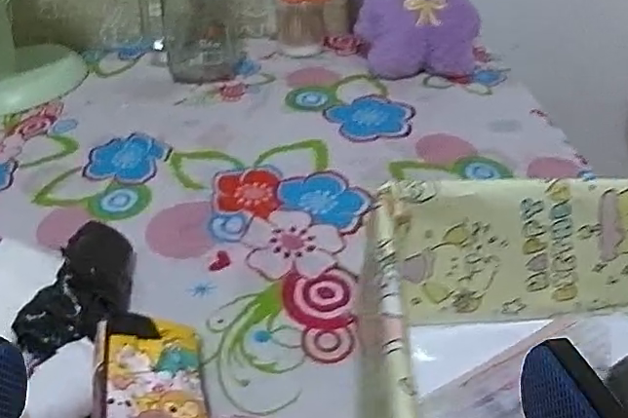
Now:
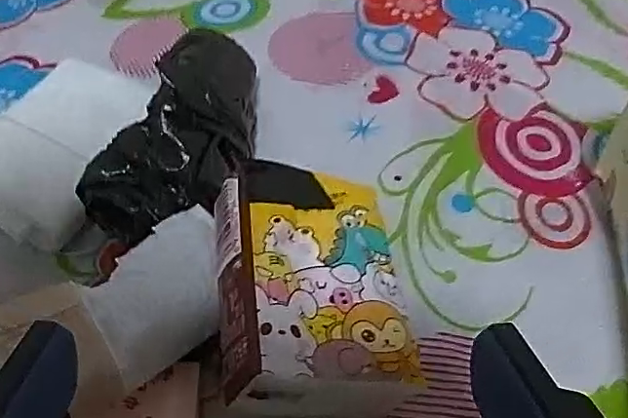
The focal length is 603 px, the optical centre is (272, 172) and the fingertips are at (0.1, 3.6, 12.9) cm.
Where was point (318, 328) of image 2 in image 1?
[142, 403]
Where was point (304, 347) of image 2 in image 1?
[132, 412]
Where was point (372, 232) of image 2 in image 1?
[187, 353]
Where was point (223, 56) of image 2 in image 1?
[107, 242]
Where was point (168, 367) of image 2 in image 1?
out of view
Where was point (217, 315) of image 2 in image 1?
[92, 399]
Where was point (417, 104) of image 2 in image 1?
[243, 270]
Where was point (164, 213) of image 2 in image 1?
[64, 342]
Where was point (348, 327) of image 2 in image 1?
[161, 404]
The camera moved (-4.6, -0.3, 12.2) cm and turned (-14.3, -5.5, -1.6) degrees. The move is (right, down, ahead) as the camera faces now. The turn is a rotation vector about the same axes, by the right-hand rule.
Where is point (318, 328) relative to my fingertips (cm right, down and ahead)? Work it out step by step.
In image 1: (142, 403)
Lens distortion: too large to triangulate
Depth by eye: about 14.7 cm
Right of the camera = (x - centre x) * depth / focal length = (318 - 272) * 14.7 / 603 = 1.1 cm
Down from the camera = (y - centre y) * depth / focal length = (328 - 172) * 14.7 / 603 = 3.8 cm
From the fingertips = (right, down, depth) - fingertips = (1.1, 3.8, 14.7) - (0.1, 3.6, 12.9) = (1.0, 0.2, 1.8) cm
If I closed now, would that point be between the fingertips? no
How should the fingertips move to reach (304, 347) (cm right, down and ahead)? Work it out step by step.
In image 1: (132, 412)
Lens distortion: too large to triangulate
Depth by eye: about 14.1 cm
Right of the camera = (x - centre x) * depth / focal length = (304 - 272) * 14.1 / 603 = 0.7 cm
Down from the camera = (y - centre y) * depth / focal length = (347 - 172) * 14.1 / 603 = 4.1 cm
From the fingertips = (right, down, depth) - fingertips = (0.7, 4.1, 14.1) - (0.1, 3.6, 12.9) = (0.6, 0.5, 1.2) cm
If I closed now, would that point be between the fingertips? maybe
